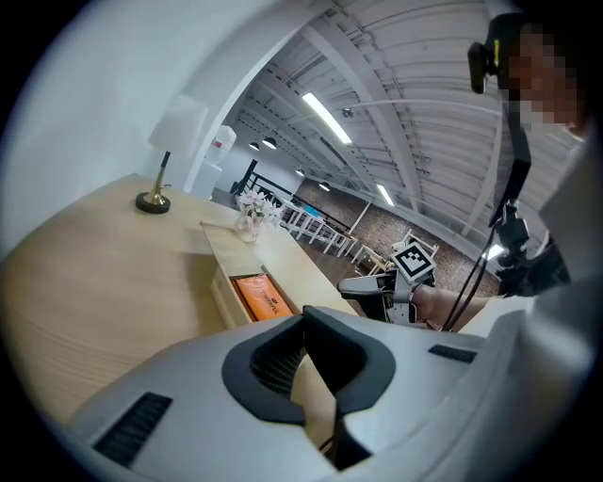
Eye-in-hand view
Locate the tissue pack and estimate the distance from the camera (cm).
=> (264, 297), 25 centimeters
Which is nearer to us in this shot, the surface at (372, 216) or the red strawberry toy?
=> No red strawberry toy in this image
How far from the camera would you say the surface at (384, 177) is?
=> 359 centimeters
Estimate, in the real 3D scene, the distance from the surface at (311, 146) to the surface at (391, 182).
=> 279 centimeters
